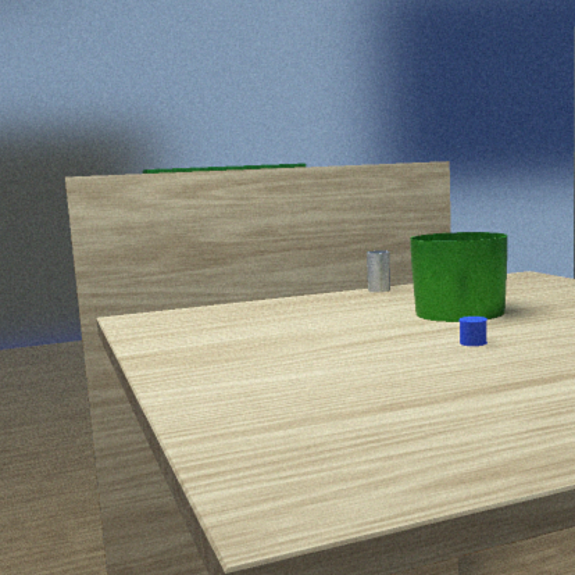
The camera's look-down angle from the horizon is 9°.
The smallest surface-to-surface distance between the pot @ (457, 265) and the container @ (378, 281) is 0.17 m.
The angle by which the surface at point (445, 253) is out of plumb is 2°.
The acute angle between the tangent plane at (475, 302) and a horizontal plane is 87°.
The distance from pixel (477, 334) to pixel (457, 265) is 0.16 m.
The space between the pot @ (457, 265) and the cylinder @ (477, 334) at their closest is 0.11 m.
